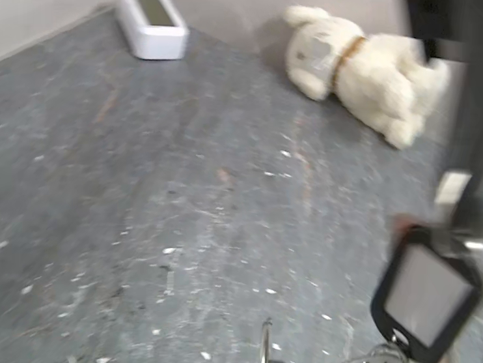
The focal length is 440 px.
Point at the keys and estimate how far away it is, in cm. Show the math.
Pixel: (428, 296)
Edges: (389, 341), (450, 255)
Size in the image = sqrt((450 - 389)^2 + (341 - 255)^2) = 105 px
Actual size: about 2.4 cm
Depth = focal length * actual size / size in the image = 440 * 2.4 / 105 = 10.1 cm
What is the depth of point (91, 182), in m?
0.465
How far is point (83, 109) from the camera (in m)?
0.545
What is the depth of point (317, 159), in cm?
57.8
